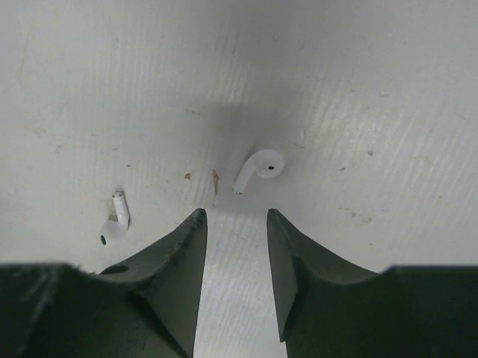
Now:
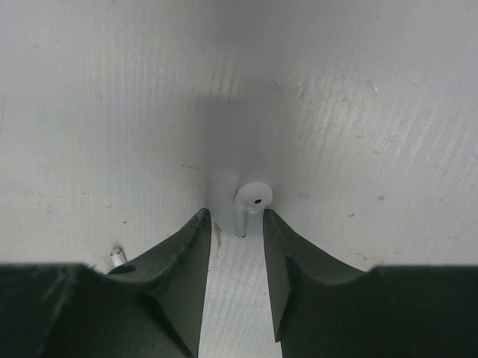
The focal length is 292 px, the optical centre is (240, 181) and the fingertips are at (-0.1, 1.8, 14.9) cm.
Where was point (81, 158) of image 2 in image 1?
[93, 99]
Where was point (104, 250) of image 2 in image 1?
[107, 194]
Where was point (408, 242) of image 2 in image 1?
[394, 200]
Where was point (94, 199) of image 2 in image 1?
[102, 141]
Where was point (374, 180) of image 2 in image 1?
[365, 134]
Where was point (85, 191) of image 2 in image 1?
[94, 132]
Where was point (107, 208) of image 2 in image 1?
[113, 150]
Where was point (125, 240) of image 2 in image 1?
[127, 184]
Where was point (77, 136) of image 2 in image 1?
[91, 77]
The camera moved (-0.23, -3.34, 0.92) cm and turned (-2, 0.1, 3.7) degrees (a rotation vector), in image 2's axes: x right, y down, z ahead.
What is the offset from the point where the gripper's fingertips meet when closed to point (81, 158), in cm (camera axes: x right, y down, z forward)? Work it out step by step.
Match in image 1: (93, 99)
Lens distortion: small
Corrected for the turn = (93, 99) rotated by (2, -0.1, -3.7) degrees = (86, 98)
Shift in y = 98 - 158 = -60 px
Pixels from centre = 98 - 181 = -83 px
Depth = (focal length * move down - pixels from centre * move ahead) / shift = (292 * (-3.34) - (-83) * 0.92) / (-60) = (-975.28 - (-76.36)) / (-60) = -898.92 / (-60) = 15.0 cm
Right of the camera = (x - centre x) * depth / focal length = (81 - 240) * 15.0 / 292 = -8.2 cm
Down from the camera = (y - centre y) * depth / focal length = (158 - 181) * 15.0 / 292 = -1.2 cm
Offset = (right, down, depth) - fingertips = (-8.2, -1.2, 15.0) - (-0.1, 1.8, 14.9) = (-8.1, -3.0, 0.1) cm
Would closing now pinch that exact spot? no
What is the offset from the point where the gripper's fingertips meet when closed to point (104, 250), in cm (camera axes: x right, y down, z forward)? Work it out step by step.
Match in image 1: (107, 194)
Lens distortion: small
Corrected for the turn = (107, 194) rotated by (2, -0.1, -3.7) degrees = (107, 192)
Shift in y = 192 - 250 = -58 px
Pixels from centre = 192 - 181 = 11 px
Depth = (focal length * move down - pixels from centre * move ahead) / shift = (292 * (-3.34) - 11 * 0.92) / (-58) = (-975.28 - 10.12) / (-58) = -985.4 / (-58) = 17.0 cm
Right of the camera = (x - centre x) * depth / focal length = (104 - 240) * 17.0 / 292 = -7.9 cm
Down from the camera = (y - centre y) * depth / focal length = (250 - 181) * 17.0 / 292 = 4.0 cm
Offset = (right, down, depth) - fingertips = (-7.9, 4.0, 17.0) - (-0.1, 1.8, 14.9) = (-7.8, 2.2, 2.1) cm
Would closing now pinch that exact spot? no
